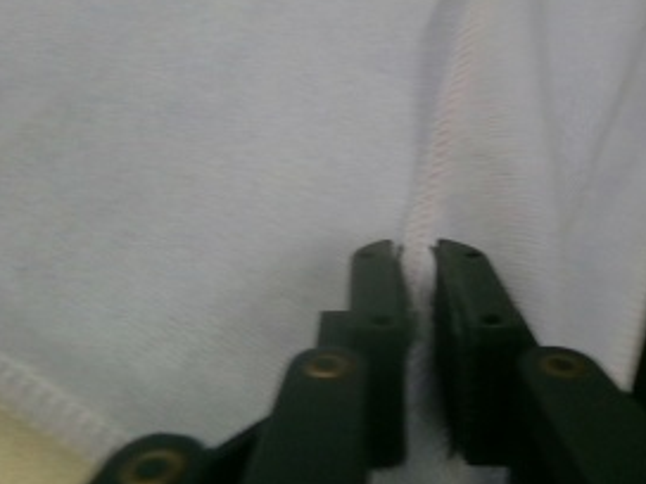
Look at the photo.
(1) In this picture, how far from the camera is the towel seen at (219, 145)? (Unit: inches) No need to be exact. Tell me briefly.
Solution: 5 in or so.
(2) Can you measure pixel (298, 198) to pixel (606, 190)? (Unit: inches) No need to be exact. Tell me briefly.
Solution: Estimated: 4 in.
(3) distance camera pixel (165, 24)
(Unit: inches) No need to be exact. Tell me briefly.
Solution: Maybe 5 in.
